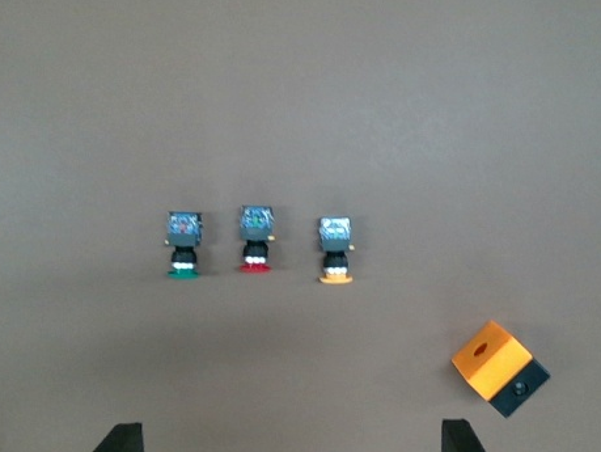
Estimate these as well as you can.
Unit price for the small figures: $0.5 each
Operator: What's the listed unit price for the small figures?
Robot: $0.5 each
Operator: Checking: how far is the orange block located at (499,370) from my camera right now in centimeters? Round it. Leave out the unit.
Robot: 54
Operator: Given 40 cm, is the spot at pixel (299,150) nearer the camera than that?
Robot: Nope
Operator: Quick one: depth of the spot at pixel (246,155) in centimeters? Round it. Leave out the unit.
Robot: 62
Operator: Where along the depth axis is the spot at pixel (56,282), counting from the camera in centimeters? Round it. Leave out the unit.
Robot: 65
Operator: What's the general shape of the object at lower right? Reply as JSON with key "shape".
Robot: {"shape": "block"}
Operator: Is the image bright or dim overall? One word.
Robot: Dim
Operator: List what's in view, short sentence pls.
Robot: Three small figurines with dark bodies, an orange and black block, and two dark gripper tips on a grey surface.
